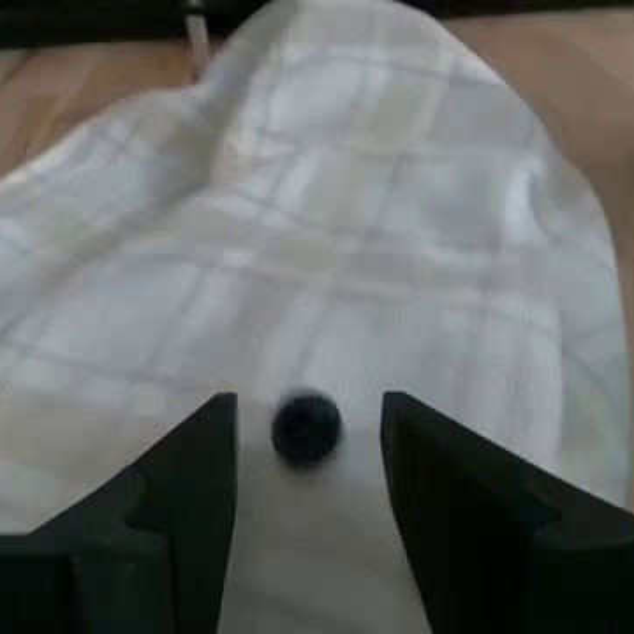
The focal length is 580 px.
| width of the small dark round berry located at [309, 420] (inches) | 0.6 |
